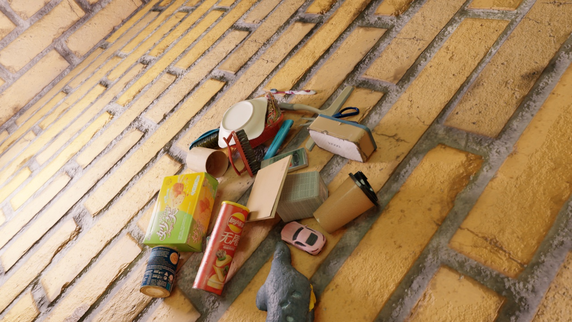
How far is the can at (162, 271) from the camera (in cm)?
103.5
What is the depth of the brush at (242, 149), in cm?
113.4
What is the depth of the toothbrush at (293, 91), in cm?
132.1
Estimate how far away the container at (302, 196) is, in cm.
97.5
